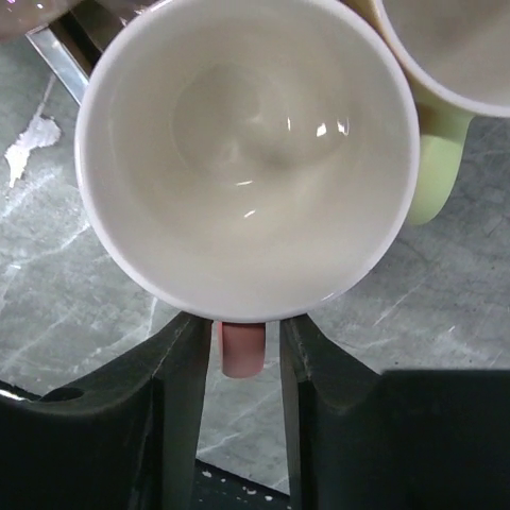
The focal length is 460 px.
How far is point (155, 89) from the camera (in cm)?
13.1
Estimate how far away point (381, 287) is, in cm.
23.6
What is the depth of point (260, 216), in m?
0.157
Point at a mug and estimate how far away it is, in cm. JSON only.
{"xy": [247, 146], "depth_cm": 17.0}
